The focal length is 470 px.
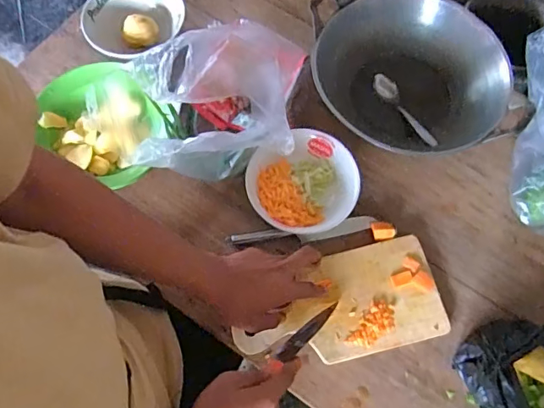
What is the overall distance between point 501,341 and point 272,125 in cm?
40.5

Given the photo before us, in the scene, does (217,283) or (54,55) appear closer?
(217,283)

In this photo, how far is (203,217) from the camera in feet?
2.396

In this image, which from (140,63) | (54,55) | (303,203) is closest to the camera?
(140,63)

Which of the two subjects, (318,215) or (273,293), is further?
(318,215)

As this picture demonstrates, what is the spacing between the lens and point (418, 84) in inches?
29.76

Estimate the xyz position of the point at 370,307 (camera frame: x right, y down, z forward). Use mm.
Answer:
(135, 142, 645)

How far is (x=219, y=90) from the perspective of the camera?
59.5 cm

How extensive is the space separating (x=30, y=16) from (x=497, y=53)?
1965 millimetres

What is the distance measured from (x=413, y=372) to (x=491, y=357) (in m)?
0.102

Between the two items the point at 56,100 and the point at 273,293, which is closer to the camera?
the point at 273,293

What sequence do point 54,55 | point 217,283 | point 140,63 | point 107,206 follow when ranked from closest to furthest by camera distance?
point 107,206 < point 217,283 < point 140,63 < point 54,55

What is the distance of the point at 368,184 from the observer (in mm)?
743

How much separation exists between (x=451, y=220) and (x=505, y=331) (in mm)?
175

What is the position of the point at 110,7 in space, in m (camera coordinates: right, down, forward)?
(-0.273, -0.332, 0.808)

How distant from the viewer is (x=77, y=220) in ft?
1.459

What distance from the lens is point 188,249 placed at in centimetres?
53.2

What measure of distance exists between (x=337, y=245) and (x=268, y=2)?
0.473 m

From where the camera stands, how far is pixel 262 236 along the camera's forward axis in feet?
2.259

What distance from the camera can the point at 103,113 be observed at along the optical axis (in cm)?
75.2

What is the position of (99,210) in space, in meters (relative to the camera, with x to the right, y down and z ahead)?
(-0.164, 0.006, 0.455)

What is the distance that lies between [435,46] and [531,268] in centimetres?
36.7

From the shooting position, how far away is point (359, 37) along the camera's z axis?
2.529ft
